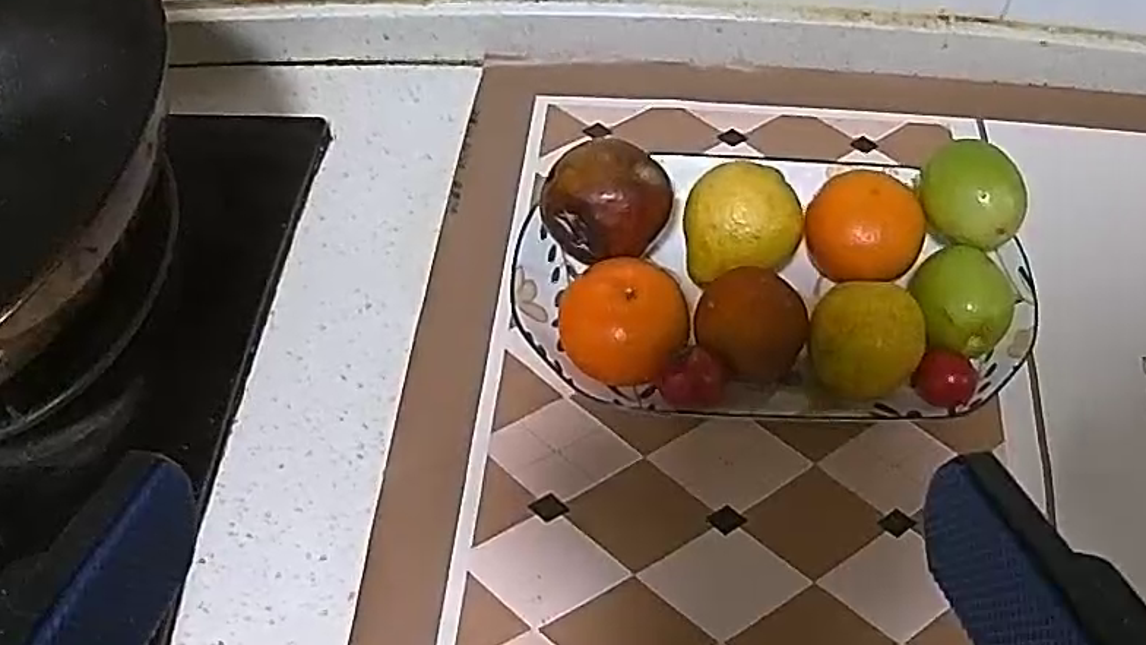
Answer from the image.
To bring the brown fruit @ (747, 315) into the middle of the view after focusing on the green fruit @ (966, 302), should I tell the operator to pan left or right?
left
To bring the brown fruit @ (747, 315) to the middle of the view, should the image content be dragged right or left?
left
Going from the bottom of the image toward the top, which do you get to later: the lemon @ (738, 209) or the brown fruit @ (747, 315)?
the lemon
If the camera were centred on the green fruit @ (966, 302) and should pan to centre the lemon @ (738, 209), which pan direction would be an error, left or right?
right
